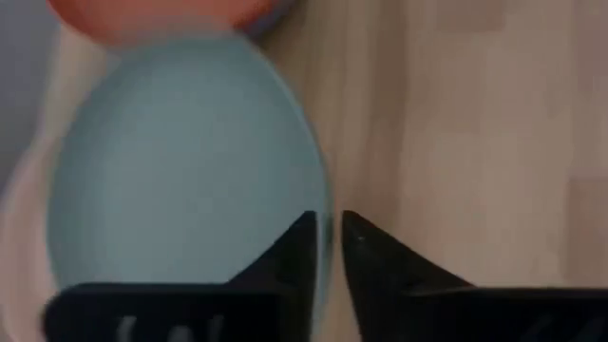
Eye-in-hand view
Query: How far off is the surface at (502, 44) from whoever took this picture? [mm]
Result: 214 mm or so.
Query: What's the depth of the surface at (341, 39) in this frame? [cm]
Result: 23.1 cm.
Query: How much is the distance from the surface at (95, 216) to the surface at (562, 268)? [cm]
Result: approx 28.9 cm
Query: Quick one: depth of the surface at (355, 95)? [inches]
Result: It's roughly 8.8 in from the lens.
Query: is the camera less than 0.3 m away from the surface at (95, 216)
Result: yes
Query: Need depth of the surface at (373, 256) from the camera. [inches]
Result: Somewhere near 2.8 in.
